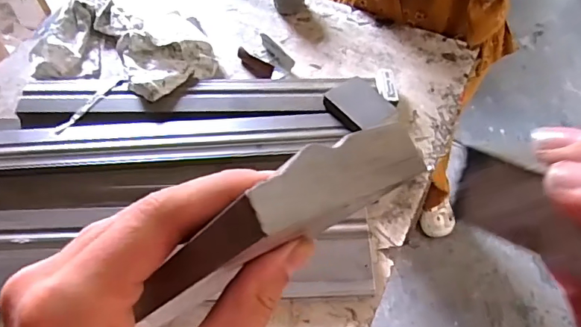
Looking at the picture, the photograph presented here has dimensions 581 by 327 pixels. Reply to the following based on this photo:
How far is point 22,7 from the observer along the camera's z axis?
1.995 m

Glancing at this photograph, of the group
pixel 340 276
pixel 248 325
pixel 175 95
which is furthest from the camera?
pixel 175 95

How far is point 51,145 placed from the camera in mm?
750

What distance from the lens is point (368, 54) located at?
0.883 metres

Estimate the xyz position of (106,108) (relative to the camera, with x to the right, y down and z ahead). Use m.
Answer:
(-0.309, -0.092, 0.785)

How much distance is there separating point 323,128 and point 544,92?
1589 mm

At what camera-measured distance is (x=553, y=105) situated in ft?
6.299

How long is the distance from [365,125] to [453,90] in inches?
8.34

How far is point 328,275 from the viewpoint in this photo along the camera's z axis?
64.7 cm

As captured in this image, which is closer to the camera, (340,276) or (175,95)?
(340,276)

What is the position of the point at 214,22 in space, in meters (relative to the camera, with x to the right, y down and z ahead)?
(-0.151, -0.279, 0.926)

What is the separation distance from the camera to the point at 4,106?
0.834 metres

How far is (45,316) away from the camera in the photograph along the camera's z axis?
13.3 centimetres

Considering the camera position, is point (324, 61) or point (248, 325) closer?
point (248, 325)

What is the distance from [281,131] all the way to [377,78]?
0.199m

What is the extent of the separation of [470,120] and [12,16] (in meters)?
1.940

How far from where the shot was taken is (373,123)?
0.724 m

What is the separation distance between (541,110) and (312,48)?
1412 mm

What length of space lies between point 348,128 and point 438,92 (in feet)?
0.679

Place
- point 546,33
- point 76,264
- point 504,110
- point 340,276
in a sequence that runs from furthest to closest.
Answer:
1. point 546,33
2. point 504,110
3. point 340,276
4. point 76,264

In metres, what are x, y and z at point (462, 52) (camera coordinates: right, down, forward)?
(0.324, -0.208, 0.880)

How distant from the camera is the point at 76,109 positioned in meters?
0.786

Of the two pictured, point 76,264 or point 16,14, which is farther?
point 16,14
